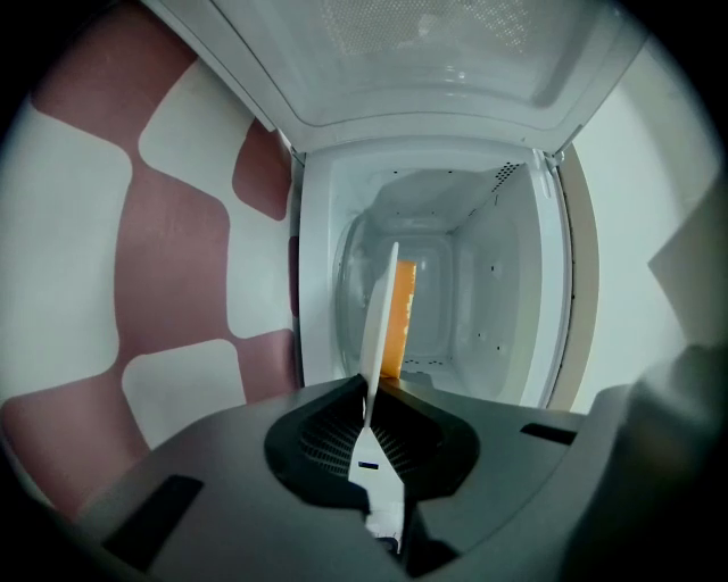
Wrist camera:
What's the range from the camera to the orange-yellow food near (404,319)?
Approximately 104 mm
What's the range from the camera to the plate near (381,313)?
Approximately 95 mm
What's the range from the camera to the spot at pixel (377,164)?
Approximately 138 mm
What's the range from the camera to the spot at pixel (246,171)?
Approximately 94 mm
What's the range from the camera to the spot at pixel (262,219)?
Approximately 117 mm
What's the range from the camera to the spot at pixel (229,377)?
Approximately 87 mm
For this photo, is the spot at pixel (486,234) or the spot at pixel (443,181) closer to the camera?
The spot at pixel (443,181)
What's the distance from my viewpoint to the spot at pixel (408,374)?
Approximately 292 mm
